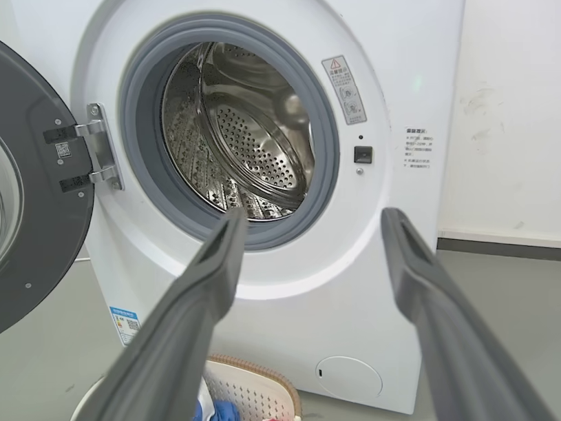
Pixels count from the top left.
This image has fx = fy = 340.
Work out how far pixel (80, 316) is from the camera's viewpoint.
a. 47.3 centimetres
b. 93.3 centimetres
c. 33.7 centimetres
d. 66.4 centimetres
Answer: b
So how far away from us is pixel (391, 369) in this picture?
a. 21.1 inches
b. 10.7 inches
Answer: a
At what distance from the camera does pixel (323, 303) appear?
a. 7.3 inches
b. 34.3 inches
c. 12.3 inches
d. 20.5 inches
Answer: d
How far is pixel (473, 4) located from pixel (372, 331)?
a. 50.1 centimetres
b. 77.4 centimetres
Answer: b
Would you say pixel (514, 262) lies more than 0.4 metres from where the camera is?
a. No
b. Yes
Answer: b
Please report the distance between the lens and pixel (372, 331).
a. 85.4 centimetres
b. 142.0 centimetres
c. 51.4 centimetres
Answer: c
